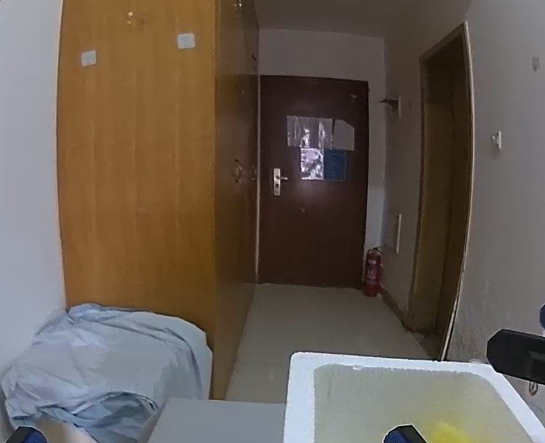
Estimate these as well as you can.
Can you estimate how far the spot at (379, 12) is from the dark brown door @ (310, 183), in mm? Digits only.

1763

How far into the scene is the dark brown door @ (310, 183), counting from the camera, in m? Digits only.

3.84

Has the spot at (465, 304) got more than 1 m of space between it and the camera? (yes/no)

Yes

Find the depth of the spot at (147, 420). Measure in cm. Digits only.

93

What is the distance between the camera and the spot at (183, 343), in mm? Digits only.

1237

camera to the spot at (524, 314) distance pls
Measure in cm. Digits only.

142

